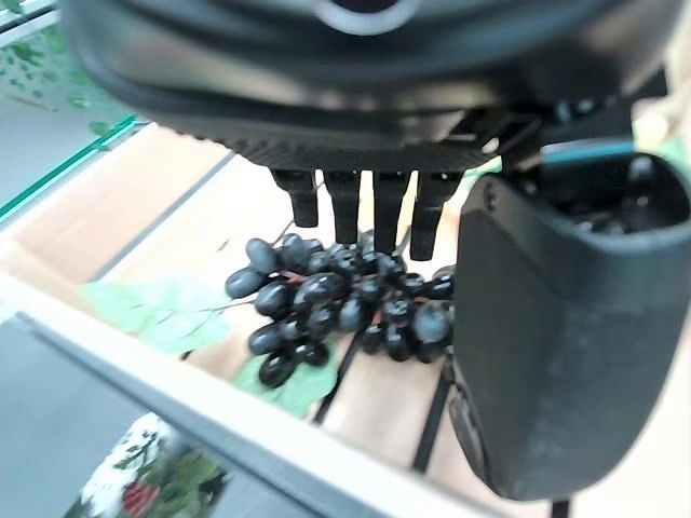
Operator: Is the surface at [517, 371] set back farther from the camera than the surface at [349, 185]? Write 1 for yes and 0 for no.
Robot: 0
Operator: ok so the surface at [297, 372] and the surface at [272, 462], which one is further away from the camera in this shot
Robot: The surface at [297, 372], it's more distant.
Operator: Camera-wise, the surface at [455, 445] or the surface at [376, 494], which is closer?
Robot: The surface at [376, 494], I think.
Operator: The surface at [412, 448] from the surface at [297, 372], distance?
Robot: Approximately 69mm.
